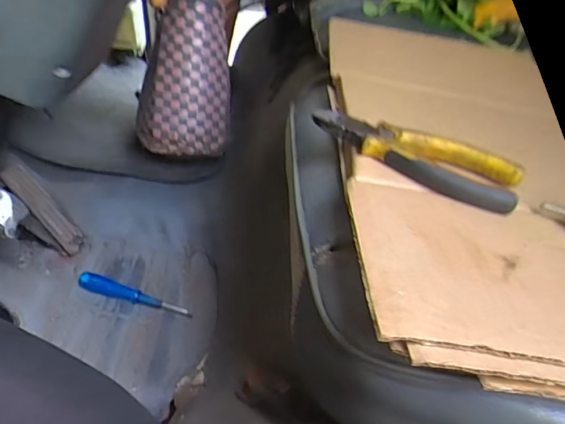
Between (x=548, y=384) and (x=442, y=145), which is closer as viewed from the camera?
(x=548, y=384)

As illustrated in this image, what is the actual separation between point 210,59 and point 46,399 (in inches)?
26.78

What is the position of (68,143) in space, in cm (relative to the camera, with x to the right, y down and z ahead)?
(-46.1, -14.8, 93.9)

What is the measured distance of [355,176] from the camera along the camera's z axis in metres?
0.30

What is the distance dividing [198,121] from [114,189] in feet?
0.71

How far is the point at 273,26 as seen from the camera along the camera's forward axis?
1295 millimetres

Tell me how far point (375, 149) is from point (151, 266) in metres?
0.56

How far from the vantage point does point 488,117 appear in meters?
0.45

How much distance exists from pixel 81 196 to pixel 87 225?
0.07m

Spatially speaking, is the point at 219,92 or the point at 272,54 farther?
the point at 272,54

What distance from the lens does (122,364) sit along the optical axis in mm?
618

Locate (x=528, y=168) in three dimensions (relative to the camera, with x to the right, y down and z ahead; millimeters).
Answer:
(170, -30, 300)

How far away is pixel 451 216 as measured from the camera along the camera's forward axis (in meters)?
0.28

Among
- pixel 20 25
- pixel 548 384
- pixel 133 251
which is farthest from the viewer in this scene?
pixel 133 251

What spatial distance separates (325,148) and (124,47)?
3.860 ft

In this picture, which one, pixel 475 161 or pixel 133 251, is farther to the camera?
pixel 133 251

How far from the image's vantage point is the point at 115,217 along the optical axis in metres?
0.83

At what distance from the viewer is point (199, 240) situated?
0.80 meters

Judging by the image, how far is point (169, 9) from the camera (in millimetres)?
790

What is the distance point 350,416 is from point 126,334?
495 mm

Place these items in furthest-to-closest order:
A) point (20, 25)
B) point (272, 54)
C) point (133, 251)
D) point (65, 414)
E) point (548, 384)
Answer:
point (272, 54) > point (133, 251) > point (20, 25) > point (65, 414) > point (548, 384)

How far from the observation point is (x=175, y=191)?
877 millimetres

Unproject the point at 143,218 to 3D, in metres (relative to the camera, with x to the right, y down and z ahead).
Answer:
(-0.266, 0.012, 0.832)
